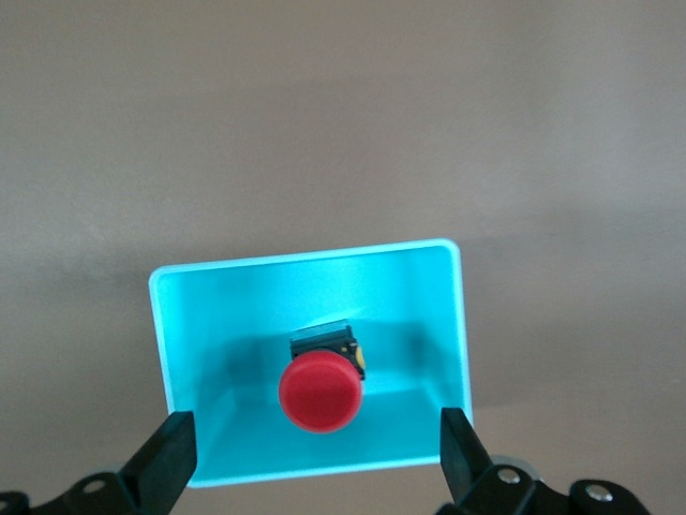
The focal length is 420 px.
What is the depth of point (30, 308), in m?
0.262
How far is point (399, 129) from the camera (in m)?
0.255
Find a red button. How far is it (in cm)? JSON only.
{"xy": [319, 388], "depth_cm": 18.7}
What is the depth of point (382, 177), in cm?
25.8
